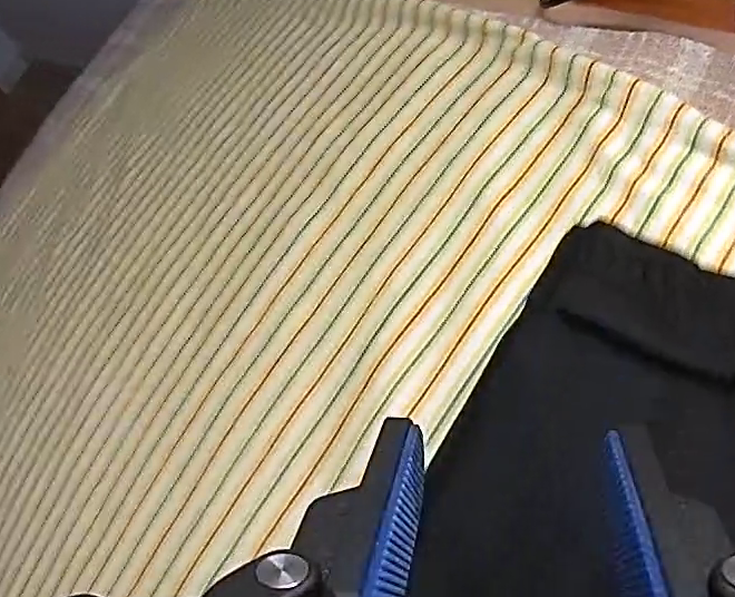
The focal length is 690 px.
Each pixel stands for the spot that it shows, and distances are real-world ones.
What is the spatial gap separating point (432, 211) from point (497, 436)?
73 millimetres

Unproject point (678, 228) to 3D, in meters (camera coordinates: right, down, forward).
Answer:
(0.083, -0.019, 0.171)

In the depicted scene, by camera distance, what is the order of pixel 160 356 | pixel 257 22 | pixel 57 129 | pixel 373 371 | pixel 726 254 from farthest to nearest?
pixel 57 129 > pixel 257 22 > pixel 160 356 > pixel 373 371 > pixel 726 254

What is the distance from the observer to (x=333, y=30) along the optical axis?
274 mm

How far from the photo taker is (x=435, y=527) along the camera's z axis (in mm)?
168

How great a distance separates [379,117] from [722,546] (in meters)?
0.19

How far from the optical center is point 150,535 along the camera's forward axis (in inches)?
8.59

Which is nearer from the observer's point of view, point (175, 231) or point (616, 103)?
point (616, 103)

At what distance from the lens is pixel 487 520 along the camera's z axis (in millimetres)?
163

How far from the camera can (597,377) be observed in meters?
0.17

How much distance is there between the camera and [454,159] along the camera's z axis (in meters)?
0.21

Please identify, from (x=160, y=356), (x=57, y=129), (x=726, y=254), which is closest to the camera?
(x=726, y=254)

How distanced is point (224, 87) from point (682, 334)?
224 mm

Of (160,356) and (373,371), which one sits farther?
(160,356)

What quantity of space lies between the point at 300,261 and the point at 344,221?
0.02m

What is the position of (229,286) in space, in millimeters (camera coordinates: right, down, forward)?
(-49, -4, 241)

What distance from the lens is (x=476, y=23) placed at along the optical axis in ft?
0.77

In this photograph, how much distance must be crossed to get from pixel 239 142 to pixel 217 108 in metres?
0.03

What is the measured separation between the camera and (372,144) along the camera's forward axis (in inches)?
9.05

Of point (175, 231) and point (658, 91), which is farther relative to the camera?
point (175, 231)

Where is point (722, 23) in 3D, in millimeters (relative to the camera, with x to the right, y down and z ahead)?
(116, -93, 195)

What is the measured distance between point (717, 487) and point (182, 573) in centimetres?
16.2

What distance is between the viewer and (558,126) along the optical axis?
0.20 metres
